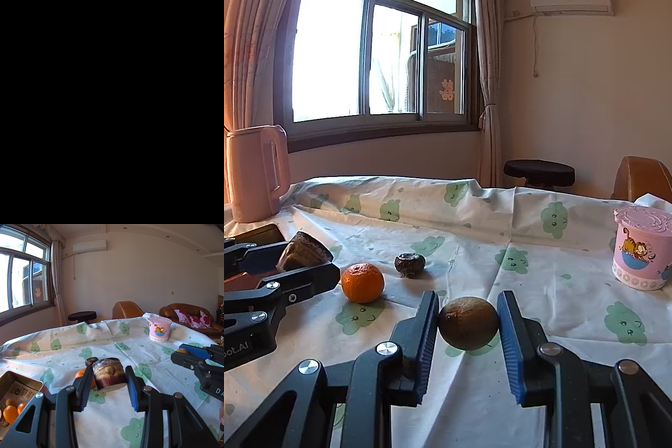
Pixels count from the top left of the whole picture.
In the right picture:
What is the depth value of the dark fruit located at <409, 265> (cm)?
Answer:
30.3 cm
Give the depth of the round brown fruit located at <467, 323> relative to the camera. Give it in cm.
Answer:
10.6 cm
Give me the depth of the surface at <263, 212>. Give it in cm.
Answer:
50.7 cm
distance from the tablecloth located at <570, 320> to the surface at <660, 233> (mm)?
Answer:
146 mm
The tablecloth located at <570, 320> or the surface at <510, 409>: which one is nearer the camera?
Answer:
the surface at <510, 409>
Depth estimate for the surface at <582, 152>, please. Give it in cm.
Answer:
211.5 cm
